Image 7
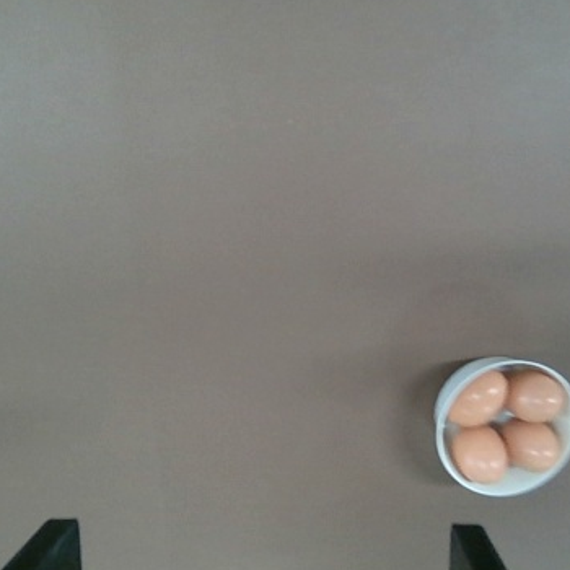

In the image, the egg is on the right.
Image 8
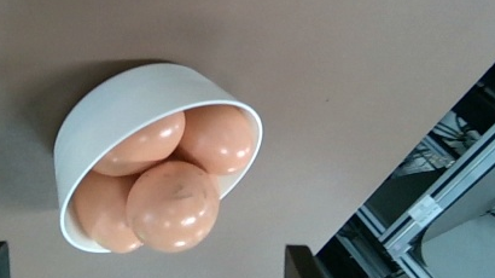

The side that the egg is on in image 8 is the left.
